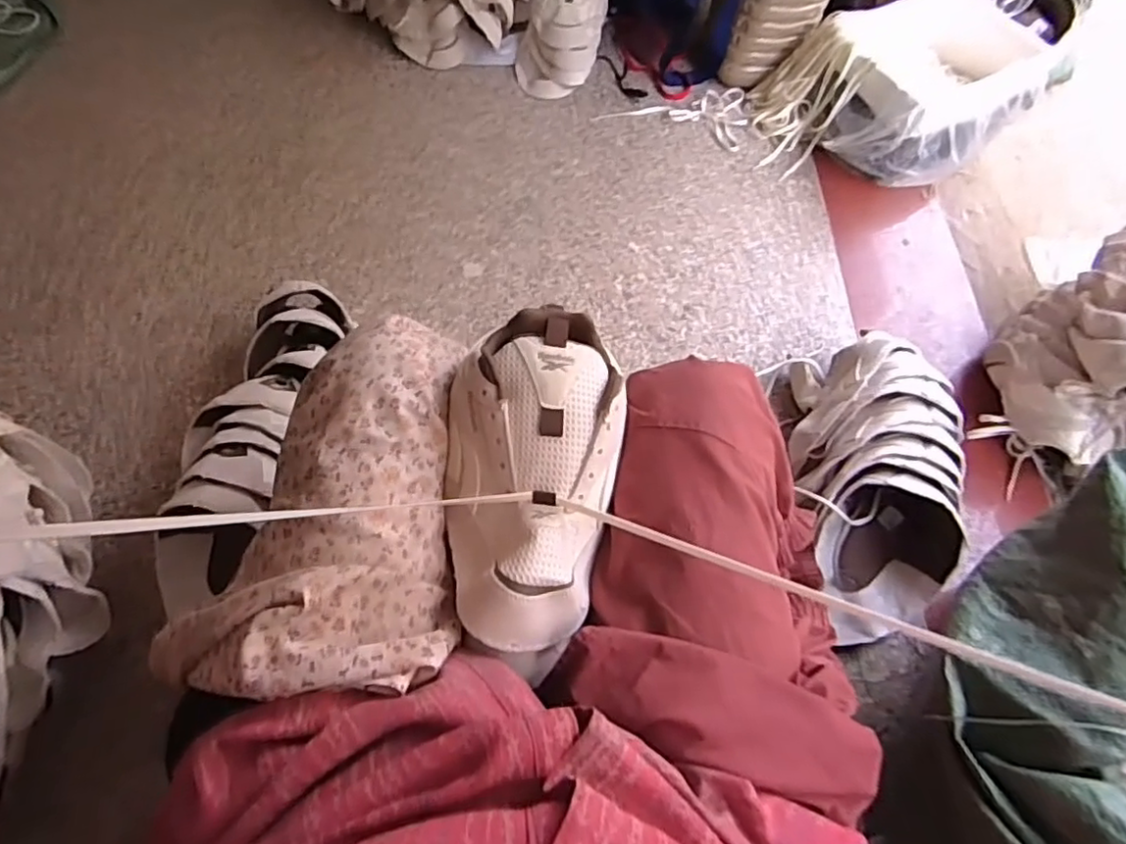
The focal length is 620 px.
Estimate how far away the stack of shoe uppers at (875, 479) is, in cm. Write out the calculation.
Opposite edges: (877, 333), (875, 611)
Actual size ≈ 36.4 cm
Apparent size = √((877 - 875)² + (611 - 333)²) = 278 px
Distance = focal length · actual size / apparent size = 620 · 36.4 / 278 = 81.2 cm
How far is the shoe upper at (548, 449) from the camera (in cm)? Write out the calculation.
Opposite edges: (546, 306), (533, 658)
Actual size ≈ 23.9 cm
Apparent size = √((546 - 533)² + (658 - 306)²) = 352 px
Distance = focal length · actual size / apparent size = 620 · 23.9 / 352 = 42.1 cm
